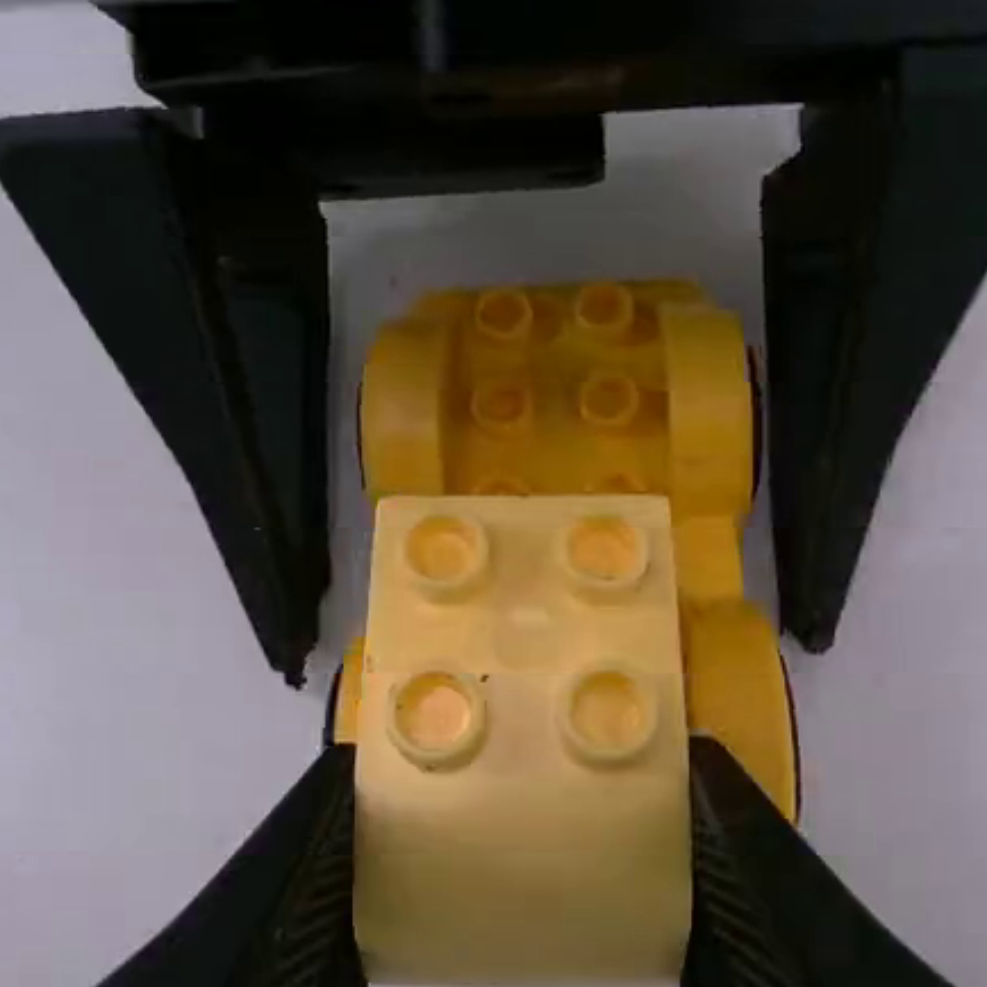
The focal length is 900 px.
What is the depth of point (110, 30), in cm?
21.3
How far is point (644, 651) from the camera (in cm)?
9.0
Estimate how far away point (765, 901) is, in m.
0.06
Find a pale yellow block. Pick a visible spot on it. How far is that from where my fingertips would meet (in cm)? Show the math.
Where the fingertips would meet: at (534, 792), depth ≈ 9.5 cm
Pale yellow block: at (521, 851), depth ≈ 8.4 cm
Forward = object depth - fingertip depth = 8.4 - 9.5 = -1.1 cm
Right of the fingertips ≈ -0.1 cm
Down from the fingertips ≈ 0.2 cm
Distance = √(forward² + right² + down²) = √((-1.1)² + (-0.1)² + 0.2²) = 1.1 cm
